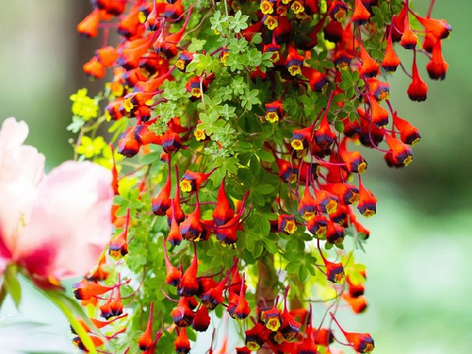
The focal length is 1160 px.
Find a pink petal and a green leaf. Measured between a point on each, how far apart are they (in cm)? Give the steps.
Pink petal: at (68, 221), depth ≈ 65.2 cm
Green leaf: at (72, 316), depth ≈ 64.7 cm
Offset across the image ≈ 5.2 cm
Depth offset = 65.2 − 64.7 = 0.5 cm
Distance = √(offset across the image² + depth offset²) = √(5.2² + 0.5²) = 5.2 cm
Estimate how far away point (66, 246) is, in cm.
65.3
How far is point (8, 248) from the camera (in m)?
0.656
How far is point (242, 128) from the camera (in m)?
0.796
